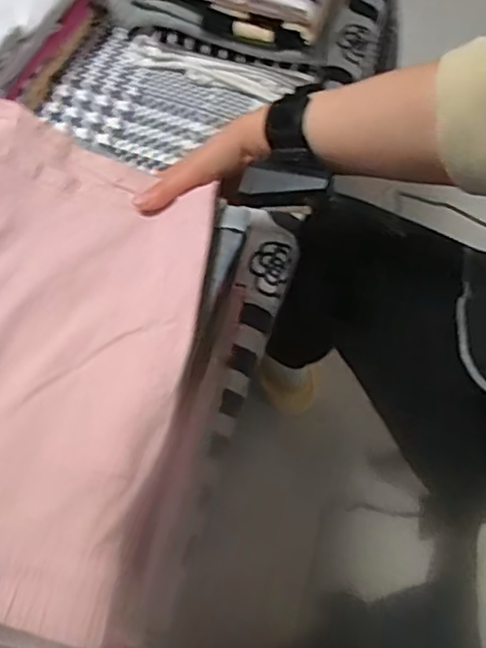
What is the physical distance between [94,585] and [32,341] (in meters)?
0.15

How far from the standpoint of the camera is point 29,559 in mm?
372

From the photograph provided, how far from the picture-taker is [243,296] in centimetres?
59.1

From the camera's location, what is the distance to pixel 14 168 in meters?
0.46

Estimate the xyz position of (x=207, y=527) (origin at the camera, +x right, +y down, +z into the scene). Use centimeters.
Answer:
(-3.2, 15.8, 54.3)

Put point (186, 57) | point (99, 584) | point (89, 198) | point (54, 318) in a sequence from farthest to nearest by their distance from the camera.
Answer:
1. point (186, 57)
2. point (89, 198)
3. point (54, 318)
4. point (99, 584)

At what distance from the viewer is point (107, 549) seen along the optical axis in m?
0.37

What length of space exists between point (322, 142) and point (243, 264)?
188 mm

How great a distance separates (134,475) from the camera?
0.39 meters

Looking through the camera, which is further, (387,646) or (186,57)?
(186,57)

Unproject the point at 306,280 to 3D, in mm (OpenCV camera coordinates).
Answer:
(60, -46, 616)

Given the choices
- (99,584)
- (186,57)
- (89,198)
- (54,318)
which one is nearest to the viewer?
(99,584)

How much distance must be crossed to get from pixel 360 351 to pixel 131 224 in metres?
0.26

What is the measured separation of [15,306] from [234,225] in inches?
6.96

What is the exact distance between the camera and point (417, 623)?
48.7 cm

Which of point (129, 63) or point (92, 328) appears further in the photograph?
point (129, 63)

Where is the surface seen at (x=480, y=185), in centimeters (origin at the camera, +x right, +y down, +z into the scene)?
(14.7, -8.9, 39.2)

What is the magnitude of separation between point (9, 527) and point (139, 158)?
1.191 ft

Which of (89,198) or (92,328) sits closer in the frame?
(92,328)

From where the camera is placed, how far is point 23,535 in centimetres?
37.5

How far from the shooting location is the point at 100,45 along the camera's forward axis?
2.104 ft

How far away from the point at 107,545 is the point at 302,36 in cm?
47.3

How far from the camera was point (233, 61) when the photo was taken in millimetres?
610
